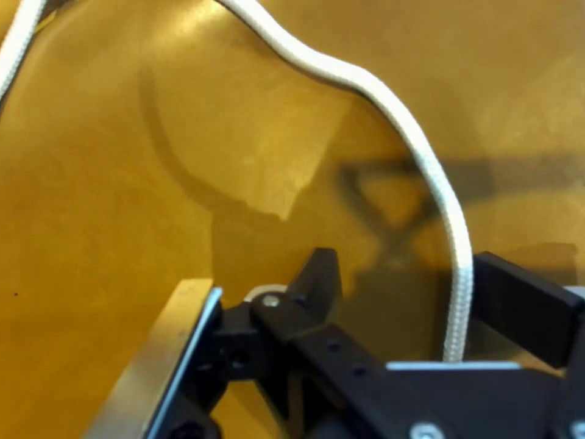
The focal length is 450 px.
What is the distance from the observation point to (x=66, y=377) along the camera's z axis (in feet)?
0.578

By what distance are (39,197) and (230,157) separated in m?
0.077

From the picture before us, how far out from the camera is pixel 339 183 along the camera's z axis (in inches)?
6.16

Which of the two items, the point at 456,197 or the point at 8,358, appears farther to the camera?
the point at 8,358

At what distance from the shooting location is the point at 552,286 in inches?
4.68

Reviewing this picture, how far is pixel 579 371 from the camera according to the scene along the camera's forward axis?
79 mm

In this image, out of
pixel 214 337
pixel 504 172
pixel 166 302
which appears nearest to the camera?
pixel 214 337

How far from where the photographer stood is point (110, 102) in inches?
6.83

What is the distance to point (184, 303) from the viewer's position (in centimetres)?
11.8

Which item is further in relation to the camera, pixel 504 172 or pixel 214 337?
pixel 504 172

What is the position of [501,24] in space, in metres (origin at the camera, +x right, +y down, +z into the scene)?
(0.070, -0.066, 0.146)

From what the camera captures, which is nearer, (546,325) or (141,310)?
(546,325)

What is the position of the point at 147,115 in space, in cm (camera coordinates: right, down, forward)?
(-5.4, -3.9, 17.0)

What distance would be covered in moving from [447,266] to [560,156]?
52 mm

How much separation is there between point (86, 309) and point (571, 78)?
0.191 metres

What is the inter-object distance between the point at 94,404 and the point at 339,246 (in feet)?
0.363

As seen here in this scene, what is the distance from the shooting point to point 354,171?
15.5 centimetres

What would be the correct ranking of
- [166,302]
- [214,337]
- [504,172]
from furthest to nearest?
[166,302], [504,172], [214,337]

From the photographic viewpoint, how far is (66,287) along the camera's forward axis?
0.579ft

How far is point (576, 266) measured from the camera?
14.3cm

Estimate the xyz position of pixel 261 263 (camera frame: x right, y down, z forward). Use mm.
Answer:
(-11, 16, 162)

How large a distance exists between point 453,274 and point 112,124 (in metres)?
0.135

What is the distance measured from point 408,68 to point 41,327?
16.7 cm
